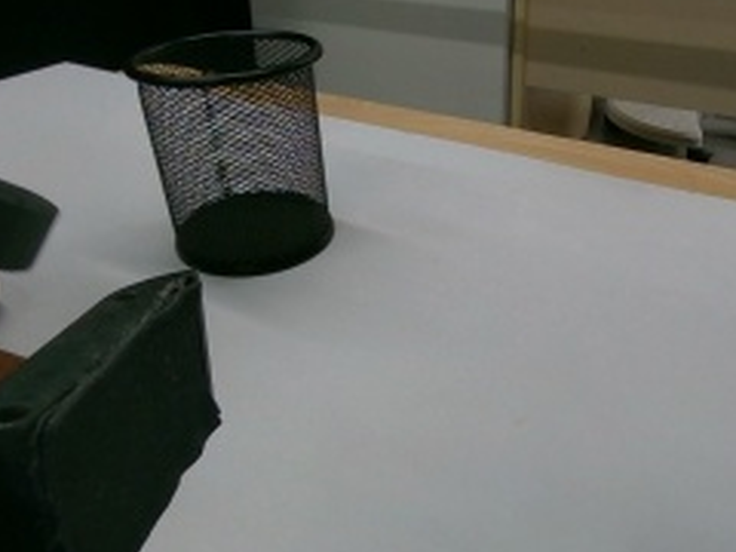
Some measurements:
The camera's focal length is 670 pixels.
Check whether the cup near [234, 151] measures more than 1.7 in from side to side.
Yes
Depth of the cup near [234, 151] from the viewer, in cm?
~29.4 cm
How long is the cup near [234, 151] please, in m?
~0.126 m
